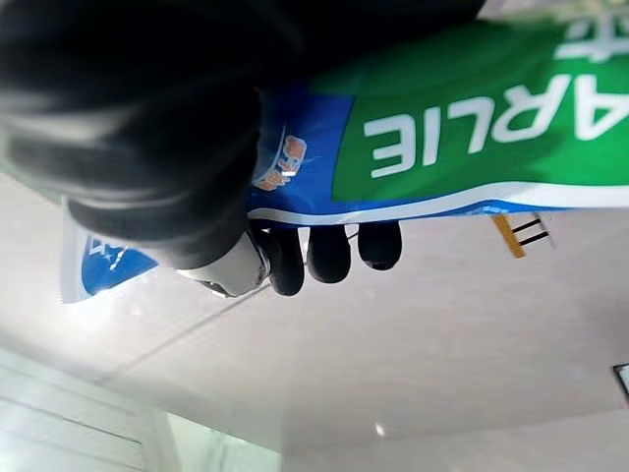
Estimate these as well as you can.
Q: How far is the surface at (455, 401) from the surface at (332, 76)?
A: 1.238 m
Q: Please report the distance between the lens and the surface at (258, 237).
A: 0.109 m
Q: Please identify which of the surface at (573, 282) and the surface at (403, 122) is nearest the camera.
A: The surface at (403, 122)
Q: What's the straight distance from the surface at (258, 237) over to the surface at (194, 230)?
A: 0.045 m
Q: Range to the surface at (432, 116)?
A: 0.076 m
